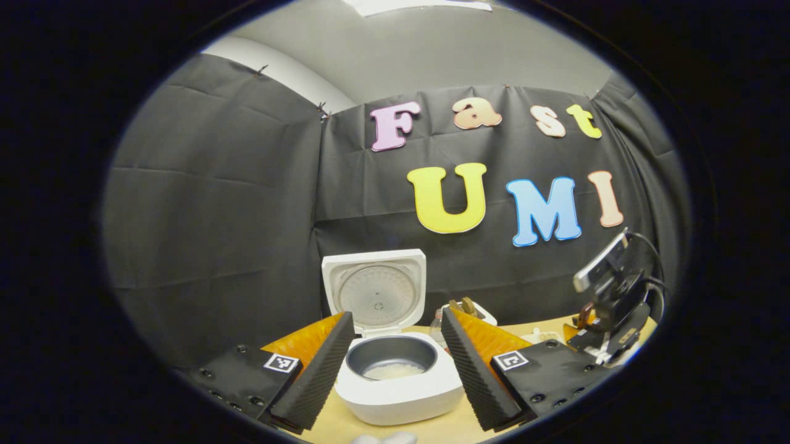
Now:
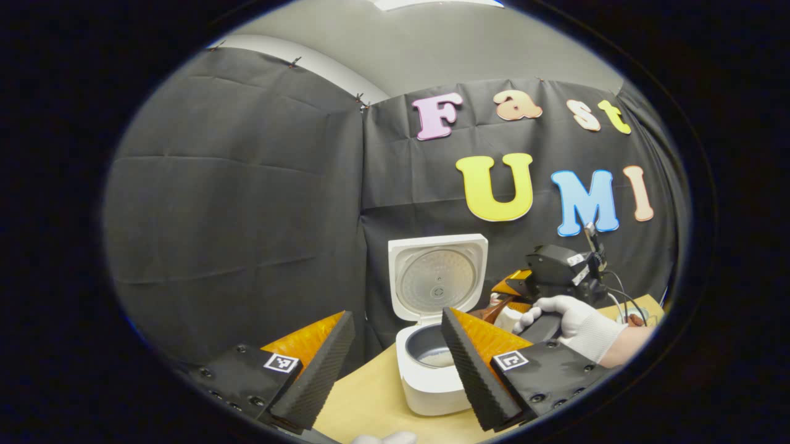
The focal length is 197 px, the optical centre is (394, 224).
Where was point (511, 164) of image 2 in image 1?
[463, 174]
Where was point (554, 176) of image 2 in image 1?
[510, 186]
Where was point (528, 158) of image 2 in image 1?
[482, 167]
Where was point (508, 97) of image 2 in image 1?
[468, 105]
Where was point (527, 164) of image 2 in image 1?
[480, 174]
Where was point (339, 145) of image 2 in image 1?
[295, 156]
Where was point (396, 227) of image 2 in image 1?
[348, 240]
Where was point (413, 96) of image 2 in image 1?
[372, 105]
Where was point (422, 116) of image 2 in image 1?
[378, 126]
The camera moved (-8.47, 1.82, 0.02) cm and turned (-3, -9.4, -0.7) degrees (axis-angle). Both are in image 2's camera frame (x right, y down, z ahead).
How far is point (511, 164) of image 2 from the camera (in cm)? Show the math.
In image 1: (463, 174)
Lens distortion: too large to triangulate
Depth by eye ≈ 74.7 cm
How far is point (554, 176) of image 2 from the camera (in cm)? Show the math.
In image 1: (510, 186)
Lens distortion: too large to triangulate
Depth by eye ≈ 65.2 cm
